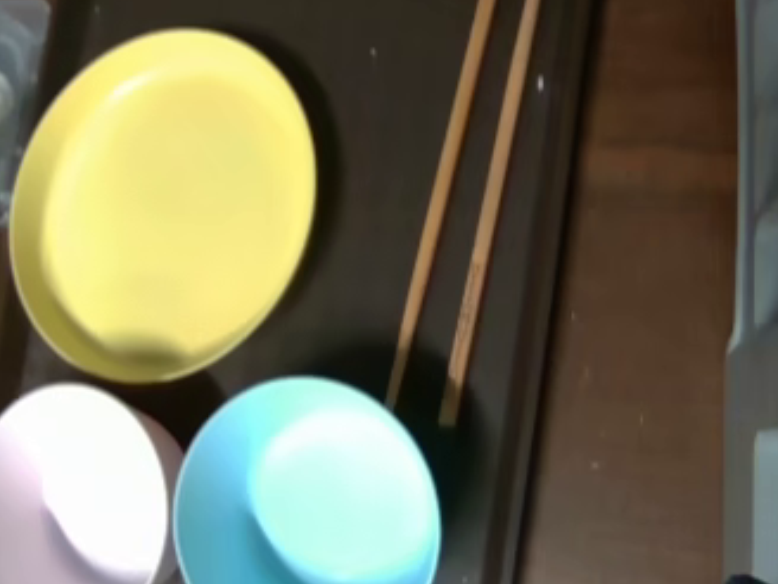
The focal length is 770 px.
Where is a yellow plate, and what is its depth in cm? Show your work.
Position in the image: (167, 181)
Endpoints: (162, 32), (162, 378)
Span in the image = 378 - 32 = 346 px
Physical span ~ 18.2 cm
Depth = focal length * physical span / span in the image = 770 * 18.2 / 346 = 40.5 cm
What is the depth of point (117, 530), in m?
0.401
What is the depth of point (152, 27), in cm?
42.9
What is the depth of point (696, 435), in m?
0.307
